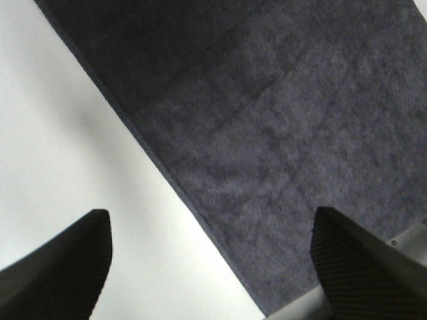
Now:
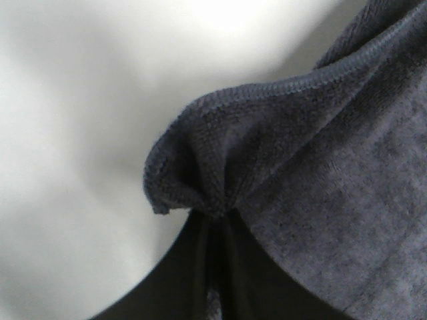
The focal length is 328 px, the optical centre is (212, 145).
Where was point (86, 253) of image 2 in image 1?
out of view
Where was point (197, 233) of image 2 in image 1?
on the gripper
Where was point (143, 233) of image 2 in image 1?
out of view
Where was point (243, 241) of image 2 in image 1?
on the gripper
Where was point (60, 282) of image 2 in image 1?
out of view
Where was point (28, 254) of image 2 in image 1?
out of view
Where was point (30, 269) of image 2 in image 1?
out of view
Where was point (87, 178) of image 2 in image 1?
out of view
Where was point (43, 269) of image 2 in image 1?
out of view
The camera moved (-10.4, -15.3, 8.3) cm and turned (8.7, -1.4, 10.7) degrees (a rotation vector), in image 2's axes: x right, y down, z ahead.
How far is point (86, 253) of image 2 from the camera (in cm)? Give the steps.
In image 1: out of view, so can't triangulate
Depth by eye ~ 15.0 cm
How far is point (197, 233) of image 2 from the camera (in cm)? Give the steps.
In image 1: it moves with the camera, so can't triangulate
Depth by eye ~ 9.6 cm
